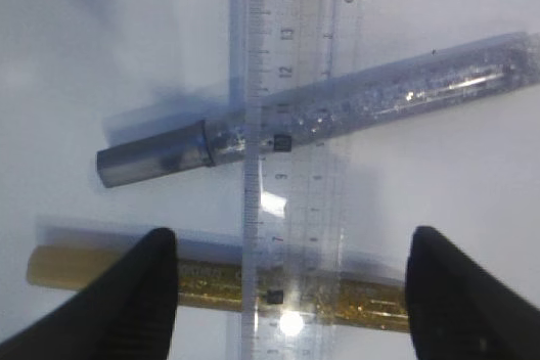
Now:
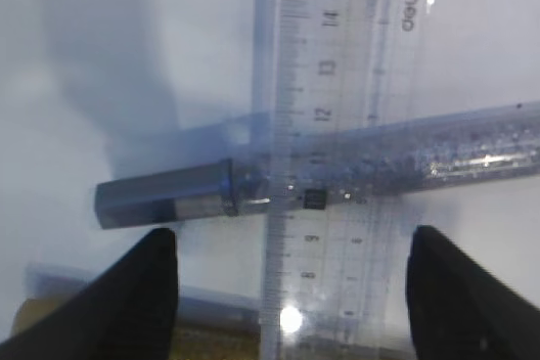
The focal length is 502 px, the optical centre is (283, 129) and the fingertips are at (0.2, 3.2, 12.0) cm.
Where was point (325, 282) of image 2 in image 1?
[293, 214]
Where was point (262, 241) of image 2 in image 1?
[240, 181]
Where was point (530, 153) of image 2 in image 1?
[439, 89]
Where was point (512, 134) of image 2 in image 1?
[425, 76]
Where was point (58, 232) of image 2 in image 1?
[64, 190]
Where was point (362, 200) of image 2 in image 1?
[320, 142]
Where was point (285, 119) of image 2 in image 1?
[256, 76]
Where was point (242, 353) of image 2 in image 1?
[224, 278]
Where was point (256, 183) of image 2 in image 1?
[226, 138]
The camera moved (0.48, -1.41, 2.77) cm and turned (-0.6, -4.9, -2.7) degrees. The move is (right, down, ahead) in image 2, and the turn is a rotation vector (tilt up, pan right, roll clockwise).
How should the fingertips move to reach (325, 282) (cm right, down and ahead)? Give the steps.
Match in image 1: (293, 214)
Lens distortion: small
Without the rotation = (293, 214) rotated by (0.6, 4.9, 2.7) degrees = (332, 210)
Shift in y = 210 - 282 = -72 px
Pixels from centre = 210 - 129 = 81 px
Depth = (focal length * move down - pixels from centre * move ahead) / shift = (502 * (-1.41) - 81 * 2.77) / (-72) = (-707.82 - 224.37) / (-72) = -932.19 / (-72) = 12.9 cm
Right of the camera = (x - centre x) * depth / focal length = (325 - 283) * 12.9 / 502 = 1.1 cm
Down from the camera = (y - centre y) * depth / focal length = (282 - 129) * 12.9 / 502 = 3.9 cm
Offset = (right, down, depth) - fingertips = (1.1, 3.9, 12.9) - (0.2, 3.2, 12.0) = (0.9, 0.7, 0.9) cm
If I closed now, would that point be between the fingertips? maybe
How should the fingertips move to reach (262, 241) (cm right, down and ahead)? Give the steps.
Match in image 1: (240, 181)
Lens distortion: small
Without the rotation = (240, 181) rotated by (0.6, 4.9, 2.7) degrees = (281, 174)
Shift in y = 174 - 241 = -67 px
Pixels from centre = 174 - 129 = 45 px
Depth = (focal length * move down - pixels from centre * move ahead) / shift = (502 * (-1.41) - 45 * 2.77) / (-67) = (-707.82 - 124.65) / (-67) = -832.47 / (-67) = 12.4 cm
Right of the camera = (x - centre x) * depth / focal length = (262 - 283) * 12.4 / 502 = -0.5 cm
Down from the camera = (y - centre y) * depth / focal length = (241 - 129) * 12.4 / 502 = 2.8 cm
Offset = (right, down, depth) - fingertips = (-0.5, 2.8, 12.4) - (0.2, 3.2, 12.0) = (-0.7, -0.4, 0.4) cm
If I closed now, would that point be between the fingertips? yes
